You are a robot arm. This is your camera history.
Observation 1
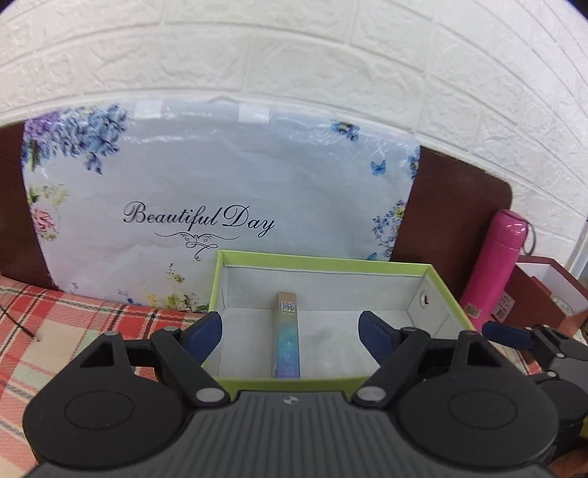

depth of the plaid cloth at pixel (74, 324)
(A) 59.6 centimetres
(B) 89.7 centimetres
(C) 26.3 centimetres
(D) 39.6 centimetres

(C) 26.3 centimetres

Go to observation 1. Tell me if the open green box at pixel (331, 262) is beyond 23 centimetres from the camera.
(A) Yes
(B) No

(A) Yes

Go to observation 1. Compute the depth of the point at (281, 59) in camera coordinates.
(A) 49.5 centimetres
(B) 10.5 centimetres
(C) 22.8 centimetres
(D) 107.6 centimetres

(C) 22.8 centimetres

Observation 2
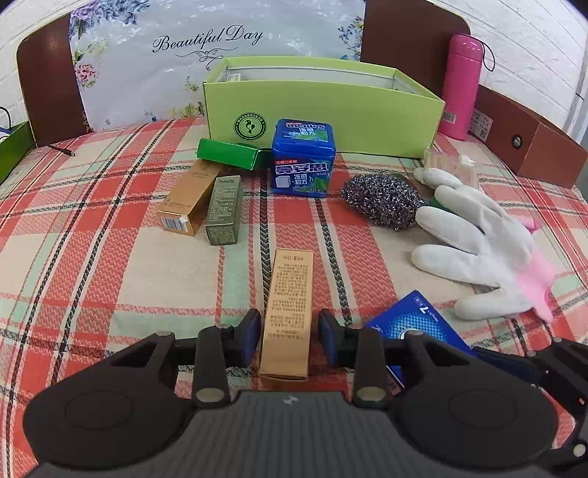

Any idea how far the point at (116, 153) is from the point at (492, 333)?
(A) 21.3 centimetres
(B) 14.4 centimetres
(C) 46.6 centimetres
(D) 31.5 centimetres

(C) 46.6 centimetres

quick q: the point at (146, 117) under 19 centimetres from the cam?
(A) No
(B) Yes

(A) No

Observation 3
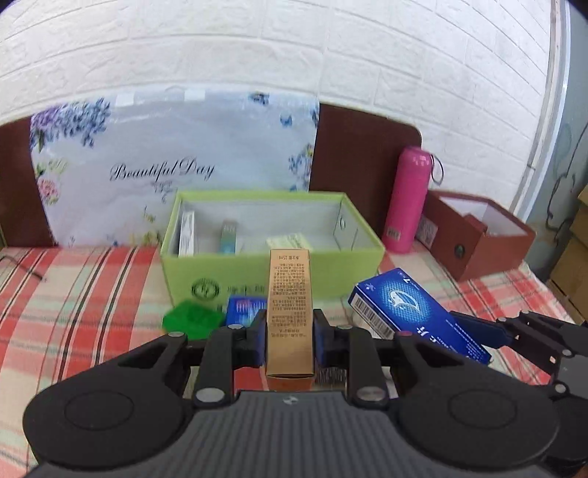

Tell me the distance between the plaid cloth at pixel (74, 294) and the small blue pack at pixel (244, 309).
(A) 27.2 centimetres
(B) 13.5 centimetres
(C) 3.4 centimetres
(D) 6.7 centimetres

(A) 27.2 centimetres

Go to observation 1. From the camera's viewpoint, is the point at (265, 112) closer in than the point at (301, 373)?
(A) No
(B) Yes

(B) Yes

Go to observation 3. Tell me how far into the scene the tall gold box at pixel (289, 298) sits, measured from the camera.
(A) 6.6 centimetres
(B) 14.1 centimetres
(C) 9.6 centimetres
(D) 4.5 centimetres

(B) 14.1 centimetres

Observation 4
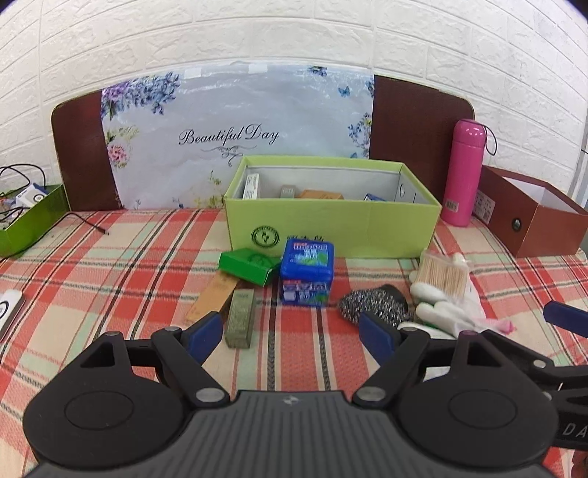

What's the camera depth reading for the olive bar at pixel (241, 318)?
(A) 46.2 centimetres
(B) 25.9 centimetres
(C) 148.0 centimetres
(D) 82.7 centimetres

(B) 25.9 centimetres

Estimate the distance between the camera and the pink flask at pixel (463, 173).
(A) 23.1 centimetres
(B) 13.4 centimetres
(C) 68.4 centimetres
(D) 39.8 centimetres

(D) 39.8 centimetres

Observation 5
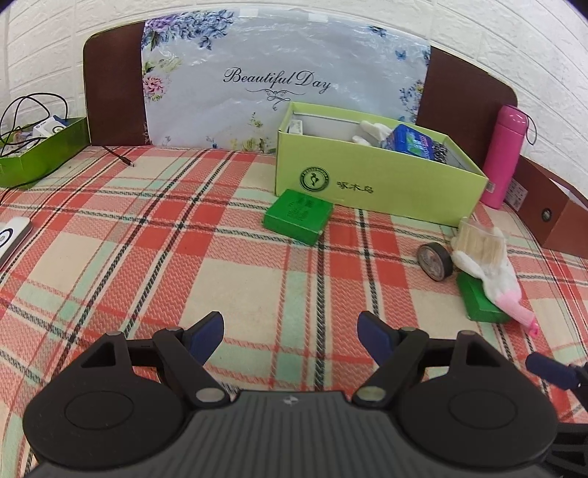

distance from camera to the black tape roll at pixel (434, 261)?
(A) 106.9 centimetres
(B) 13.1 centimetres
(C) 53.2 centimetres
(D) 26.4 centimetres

(D) 26.4 centimetres

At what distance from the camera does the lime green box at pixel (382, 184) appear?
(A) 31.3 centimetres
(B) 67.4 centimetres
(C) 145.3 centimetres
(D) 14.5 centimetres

(A) 31.3 centimetres

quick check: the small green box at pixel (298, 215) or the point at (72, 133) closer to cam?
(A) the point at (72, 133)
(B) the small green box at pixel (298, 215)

(B) the small green box at pixel (298, 215)

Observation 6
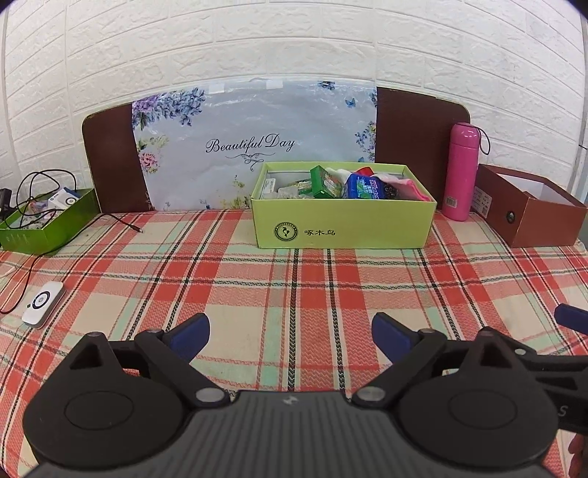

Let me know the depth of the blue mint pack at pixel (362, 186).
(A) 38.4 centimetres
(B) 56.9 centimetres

(A) 38.4 centimetres

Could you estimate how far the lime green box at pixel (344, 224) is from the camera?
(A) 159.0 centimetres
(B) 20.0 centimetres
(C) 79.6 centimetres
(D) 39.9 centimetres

(D) 39.9 centimetres

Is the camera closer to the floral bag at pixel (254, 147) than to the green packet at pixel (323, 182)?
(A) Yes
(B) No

(B) No

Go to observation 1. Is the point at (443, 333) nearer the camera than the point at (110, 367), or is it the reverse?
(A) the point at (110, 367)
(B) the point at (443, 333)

(A) the point at (110, 367)

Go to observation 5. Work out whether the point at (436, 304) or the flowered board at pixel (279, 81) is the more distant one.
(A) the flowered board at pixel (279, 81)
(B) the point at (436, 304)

(A) the flowered board at pixel (279, 81)

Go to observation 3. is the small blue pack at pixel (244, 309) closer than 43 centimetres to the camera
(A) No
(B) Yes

(B) Yes

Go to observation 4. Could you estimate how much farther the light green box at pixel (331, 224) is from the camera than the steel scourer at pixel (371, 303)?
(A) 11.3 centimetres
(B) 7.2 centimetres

(B) 7.2 centimetres

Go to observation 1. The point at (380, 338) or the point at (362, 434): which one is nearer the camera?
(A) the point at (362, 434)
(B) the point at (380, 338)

(A) the point at (362, 434)

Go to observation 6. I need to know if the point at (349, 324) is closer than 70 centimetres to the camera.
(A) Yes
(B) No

(A) Yes

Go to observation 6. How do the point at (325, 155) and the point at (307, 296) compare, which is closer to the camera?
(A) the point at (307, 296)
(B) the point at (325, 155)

(A) the point at (307, 296)

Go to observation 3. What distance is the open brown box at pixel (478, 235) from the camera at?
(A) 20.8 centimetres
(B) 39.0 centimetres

(B) 39.0 centimetres

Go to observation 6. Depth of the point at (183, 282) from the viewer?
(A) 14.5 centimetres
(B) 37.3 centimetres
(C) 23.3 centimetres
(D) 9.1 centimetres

(B) 37.3 centimetres

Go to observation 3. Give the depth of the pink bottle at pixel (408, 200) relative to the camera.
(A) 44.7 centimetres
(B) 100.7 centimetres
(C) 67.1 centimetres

(A) 44.7 centimetres

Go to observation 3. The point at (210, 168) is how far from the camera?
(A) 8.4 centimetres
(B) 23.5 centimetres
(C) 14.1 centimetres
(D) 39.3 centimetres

(D) 39.3 centimetres

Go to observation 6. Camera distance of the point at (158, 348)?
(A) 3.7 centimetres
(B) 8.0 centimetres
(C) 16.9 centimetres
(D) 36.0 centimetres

(B) 8.0 centimetres

